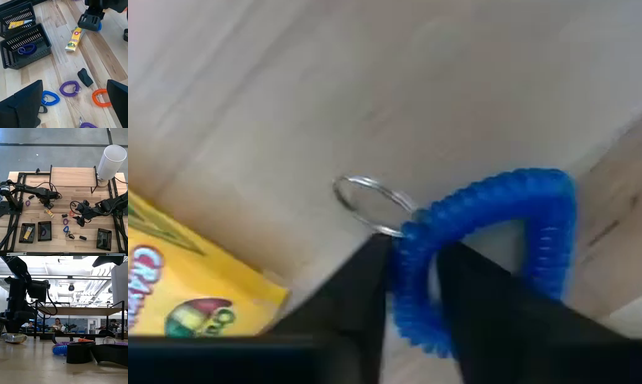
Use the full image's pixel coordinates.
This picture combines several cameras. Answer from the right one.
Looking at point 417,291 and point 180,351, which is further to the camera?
point 417,291

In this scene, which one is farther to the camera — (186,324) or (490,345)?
(186,324)

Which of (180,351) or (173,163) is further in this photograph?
(173,163)

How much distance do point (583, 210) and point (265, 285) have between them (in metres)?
0.073

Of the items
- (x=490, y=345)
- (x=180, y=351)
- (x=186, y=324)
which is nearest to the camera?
(x=180, y=351)

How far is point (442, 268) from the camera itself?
0.095 meters

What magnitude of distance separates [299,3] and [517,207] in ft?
0.195

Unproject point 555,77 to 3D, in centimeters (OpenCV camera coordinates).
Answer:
(3.2, -2.2, 7.7)

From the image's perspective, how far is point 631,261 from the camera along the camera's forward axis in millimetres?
90

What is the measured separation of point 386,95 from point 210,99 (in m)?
0.038

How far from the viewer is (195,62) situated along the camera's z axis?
8.3cm

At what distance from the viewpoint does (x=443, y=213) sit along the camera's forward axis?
0.288 ft

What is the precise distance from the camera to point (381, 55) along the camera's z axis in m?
0.078

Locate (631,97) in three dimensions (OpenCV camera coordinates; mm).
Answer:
(47, -18, 77)

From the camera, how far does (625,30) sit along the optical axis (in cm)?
7.2

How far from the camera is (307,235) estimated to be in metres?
0.097

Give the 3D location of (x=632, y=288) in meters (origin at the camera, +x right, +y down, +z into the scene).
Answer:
(0.057, 0.022, 0.093)

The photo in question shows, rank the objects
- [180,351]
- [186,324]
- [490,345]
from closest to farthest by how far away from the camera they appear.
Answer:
[180,351]
[490,345]
[186,324]

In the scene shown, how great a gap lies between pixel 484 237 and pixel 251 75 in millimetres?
63

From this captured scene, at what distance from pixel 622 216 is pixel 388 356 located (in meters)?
0.068

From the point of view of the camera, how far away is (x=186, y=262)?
0.279 ft

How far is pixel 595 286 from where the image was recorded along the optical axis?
9.4 cm
